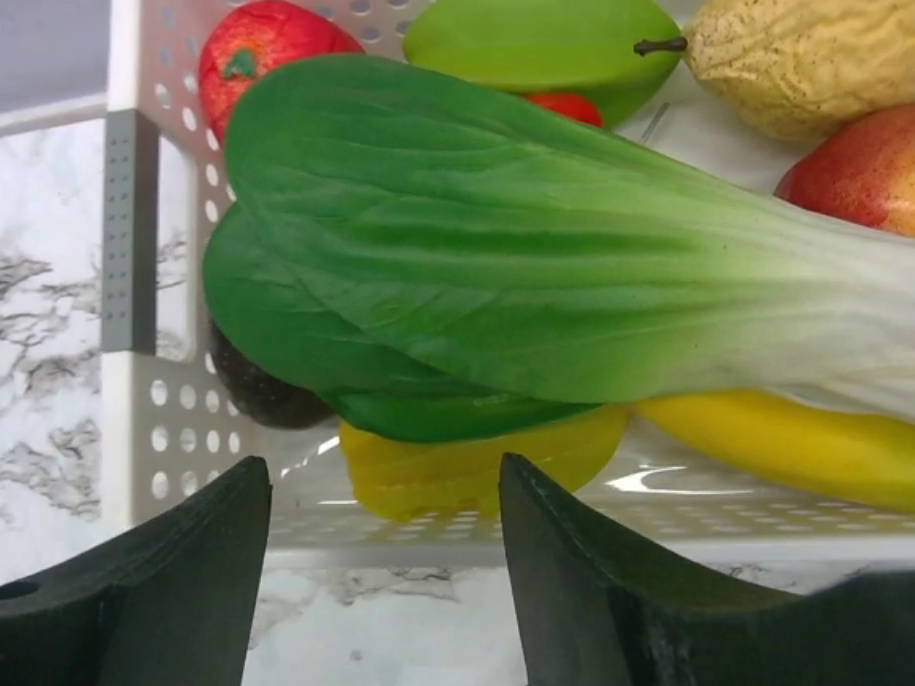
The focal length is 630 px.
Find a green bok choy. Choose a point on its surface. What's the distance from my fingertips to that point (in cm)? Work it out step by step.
Where the fingertips would meet: pixel (381, 470), depth ≈ 14.9 cm
Green bok choy: pixel (531, 271), depth ≈ 14.7 cm
Forward = object depth − fingertip depth = 14.7 − 14.9 = -0.2 cm
Right of the fingertips ≈ 3.5 cm
Down from the fingertips ≈ -4.7 cm
Total distance = √(forward² + right² + down²) = √((-0.2)² + 3.5² + (-4.7)²) = 5.9 cm
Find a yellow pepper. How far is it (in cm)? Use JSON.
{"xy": [451, 469], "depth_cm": 20.1}
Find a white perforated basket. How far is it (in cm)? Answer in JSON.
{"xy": [171, 432], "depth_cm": 20.6}
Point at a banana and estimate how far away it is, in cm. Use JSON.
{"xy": [787, 445], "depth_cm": 16.5}
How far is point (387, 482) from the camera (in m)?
0.206
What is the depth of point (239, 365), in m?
0.211
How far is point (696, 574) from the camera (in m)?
0.077
